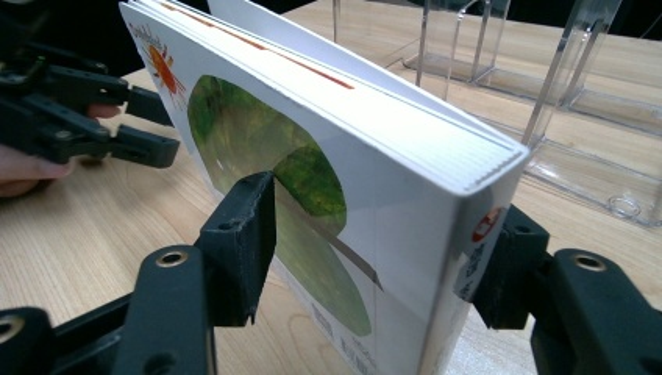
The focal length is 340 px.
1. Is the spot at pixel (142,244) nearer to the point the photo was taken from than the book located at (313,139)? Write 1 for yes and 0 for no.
0
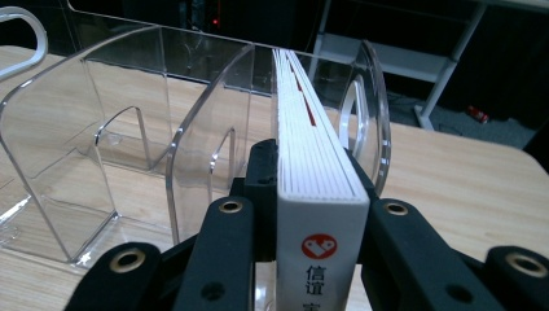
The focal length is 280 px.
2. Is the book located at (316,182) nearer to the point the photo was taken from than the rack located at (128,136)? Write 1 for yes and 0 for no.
1
